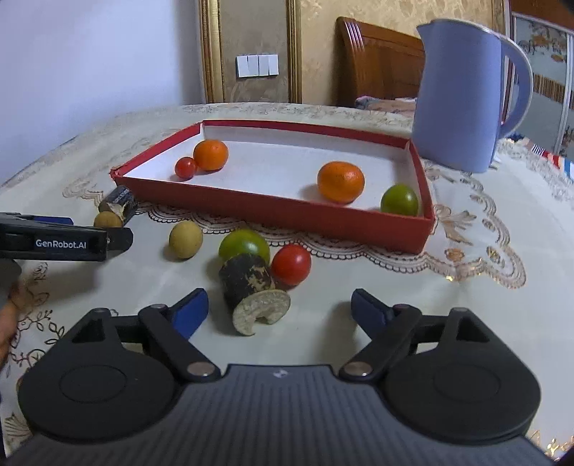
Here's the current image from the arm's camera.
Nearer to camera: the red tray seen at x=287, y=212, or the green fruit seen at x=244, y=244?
green fruit
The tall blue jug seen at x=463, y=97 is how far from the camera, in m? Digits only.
0.281
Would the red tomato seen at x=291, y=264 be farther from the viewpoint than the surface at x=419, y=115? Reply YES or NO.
NO
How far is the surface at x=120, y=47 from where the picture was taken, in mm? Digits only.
711
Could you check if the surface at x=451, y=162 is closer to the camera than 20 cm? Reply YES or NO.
NO
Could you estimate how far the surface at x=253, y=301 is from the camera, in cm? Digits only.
13.3
